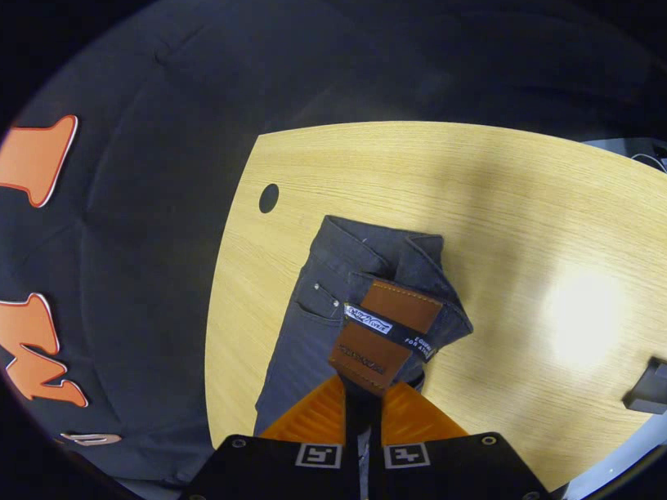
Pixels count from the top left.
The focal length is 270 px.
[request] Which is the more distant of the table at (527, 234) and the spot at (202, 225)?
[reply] the spot at (202, 225)
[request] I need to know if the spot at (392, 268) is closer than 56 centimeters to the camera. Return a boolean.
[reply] true
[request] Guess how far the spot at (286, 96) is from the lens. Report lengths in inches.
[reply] 18.5 inches
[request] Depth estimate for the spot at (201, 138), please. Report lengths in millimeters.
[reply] 392 millimeters
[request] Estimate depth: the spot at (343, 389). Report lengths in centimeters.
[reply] 11.5 centimeters
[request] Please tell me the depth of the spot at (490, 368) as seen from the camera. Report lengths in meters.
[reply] 0.182 meters
